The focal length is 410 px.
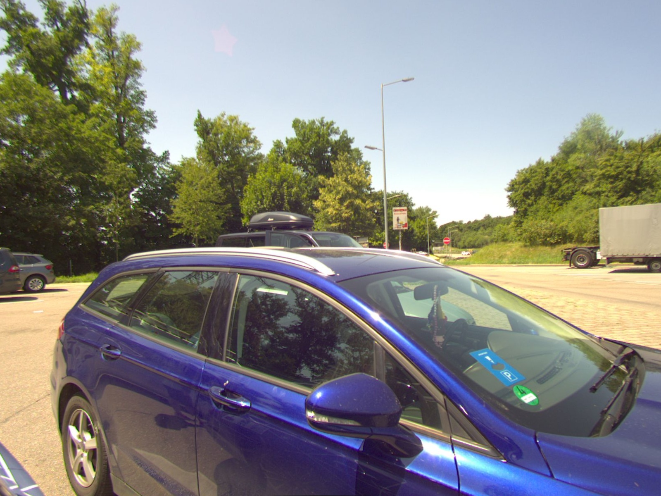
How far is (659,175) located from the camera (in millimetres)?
34645

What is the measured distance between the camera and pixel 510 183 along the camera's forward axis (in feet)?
164

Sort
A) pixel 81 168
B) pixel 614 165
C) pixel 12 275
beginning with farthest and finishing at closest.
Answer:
pixel 614 165 > pixel 81 168 > pixel 12 275

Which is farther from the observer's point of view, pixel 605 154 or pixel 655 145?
pixel 605 154

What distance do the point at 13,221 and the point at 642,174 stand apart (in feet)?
152

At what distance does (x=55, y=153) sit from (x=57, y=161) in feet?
15.5

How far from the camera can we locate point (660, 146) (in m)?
40.7

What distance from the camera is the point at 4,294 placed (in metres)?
12.9

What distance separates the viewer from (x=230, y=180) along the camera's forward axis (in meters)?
49.3

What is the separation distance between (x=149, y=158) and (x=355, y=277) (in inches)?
1783

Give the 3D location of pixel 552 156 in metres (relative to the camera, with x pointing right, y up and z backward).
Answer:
(26.52, 10.58, -49.79)

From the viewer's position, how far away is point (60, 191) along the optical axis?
24.9m

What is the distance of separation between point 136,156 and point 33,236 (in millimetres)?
12958

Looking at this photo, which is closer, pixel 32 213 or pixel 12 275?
pixel 12 275

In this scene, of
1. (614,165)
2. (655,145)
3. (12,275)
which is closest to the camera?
(12,275)

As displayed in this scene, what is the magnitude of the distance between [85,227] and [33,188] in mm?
3678

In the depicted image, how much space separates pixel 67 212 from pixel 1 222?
3.55 m

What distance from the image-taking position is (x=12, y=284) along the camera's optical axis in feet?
42.7

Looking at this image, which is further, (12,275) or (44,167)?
(44,167)

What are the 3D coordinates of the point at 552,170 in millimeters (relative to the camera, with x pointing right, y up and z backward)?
(25453, 8694, -47779)

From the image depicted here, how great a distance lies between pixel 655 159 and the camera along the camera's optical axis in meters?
36.6

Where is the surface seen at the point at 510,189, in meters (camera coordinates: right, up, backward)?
(21.73, 6.90, -50.09)

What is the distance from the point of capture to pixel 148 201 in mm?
37067
